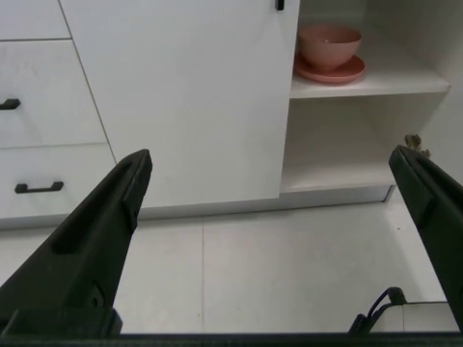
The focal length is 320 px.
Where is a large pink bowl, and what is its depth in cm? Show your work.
Location: (325, 44)
Edge pixels: (300, 48), (356, 48)
Size in the image = 356 - 300 = 56 px
True size ~ 12.4 cm
Depth = focal length * true size / size in the image = 320 * 12.4 / 56 = 70.9 cm
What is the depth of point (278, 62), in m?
0.600
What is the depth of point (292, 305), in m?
0.762
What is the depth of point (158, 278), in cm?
79.7
